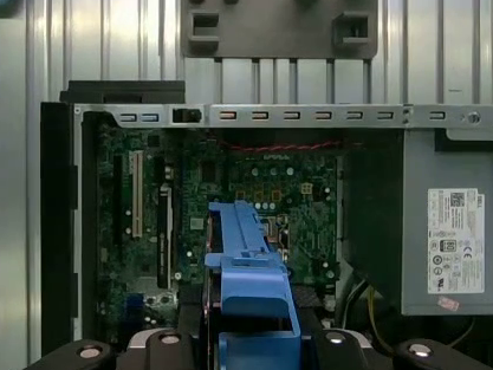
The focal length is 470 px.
Q: When the green motherboard seen at <138, 268> is dragged toward the photo's centre, which side of it leads, left or right?
A: right
Q: Which side of the image centre has room free of the white sticker seen at <456, 209>, left or right?
A: left
